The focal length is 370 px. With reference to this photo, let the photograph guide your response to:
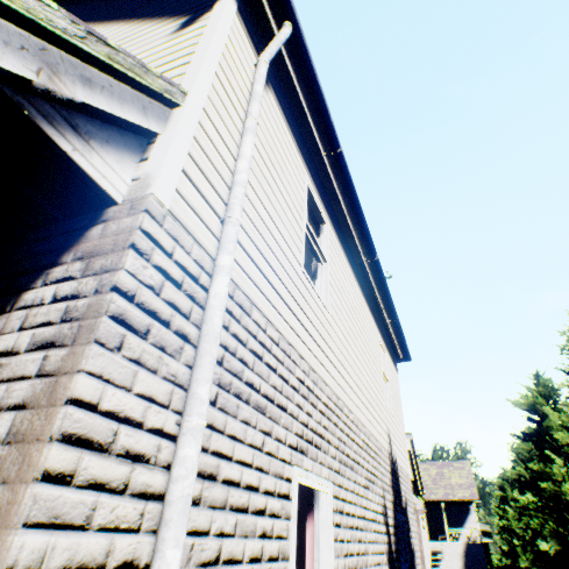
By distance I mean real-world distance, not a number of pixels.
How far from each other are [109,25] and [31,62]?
406cm

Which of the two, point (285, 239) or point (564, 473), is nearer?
point (285, 239)

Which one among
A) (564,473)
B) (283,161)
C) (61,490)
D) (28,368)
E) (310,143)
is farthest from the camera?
(564,473)

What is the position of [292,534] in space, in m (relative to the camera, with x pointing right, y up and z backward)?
(0.07, -1.79, -2.75)

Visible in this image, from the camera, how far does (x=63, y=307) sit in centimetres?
169

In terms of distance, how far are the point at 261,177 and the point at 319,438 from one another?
255 centimetres

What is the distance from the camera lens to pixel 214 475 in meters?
2.04

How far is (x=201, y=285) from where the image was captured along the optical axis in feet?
7.30

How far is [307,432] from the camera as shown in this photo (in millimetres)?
3410

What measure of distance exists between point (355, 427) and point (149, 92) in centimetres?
458

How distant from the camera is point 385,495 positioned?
20.4 feet

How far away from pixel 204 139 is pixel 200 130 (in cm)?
6

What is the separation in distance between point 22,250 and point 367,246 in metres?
5.85

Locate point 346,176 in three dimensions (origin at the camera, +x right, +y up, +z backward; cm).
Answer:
(98, 172, -576)

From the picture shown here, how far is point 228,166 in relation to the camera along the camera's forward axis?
282cm

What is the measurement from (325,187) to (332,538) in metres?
4.63

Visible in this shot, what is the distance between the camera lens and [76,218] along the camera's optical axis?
2.11m

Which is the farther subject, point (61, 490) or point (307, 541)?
point (307, 541)

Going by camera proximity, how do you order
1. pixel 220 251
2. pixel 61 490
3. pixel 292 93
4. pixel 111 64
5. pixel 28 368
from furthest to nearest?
1. pixel 292 93
2. pixel 220 251
3. pixel 111 64
4. pixel 28 368
5. pixel 61 490

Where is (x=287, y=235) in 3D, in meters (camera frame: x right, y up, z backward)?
(0.04, 0.51, -3.84)

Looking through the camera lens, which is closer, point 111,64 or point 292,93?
point 111,64

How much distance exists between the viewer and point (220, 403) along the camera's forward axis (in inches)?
86.7

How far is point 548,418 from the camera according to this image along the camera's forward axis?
20.6m
